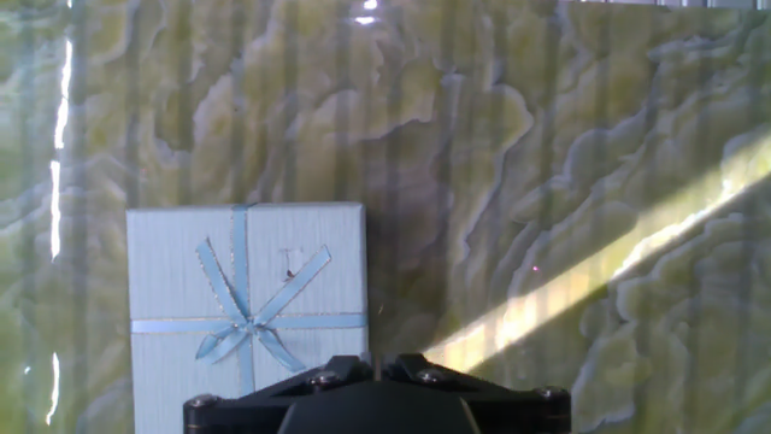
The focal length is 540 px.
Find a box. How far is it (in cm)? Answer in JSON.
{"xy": [247, 273], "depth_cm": 33.2}
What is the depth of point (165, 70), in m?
0.396
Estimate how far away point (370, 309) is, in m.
0.407
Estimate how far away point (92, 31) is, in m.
0.395
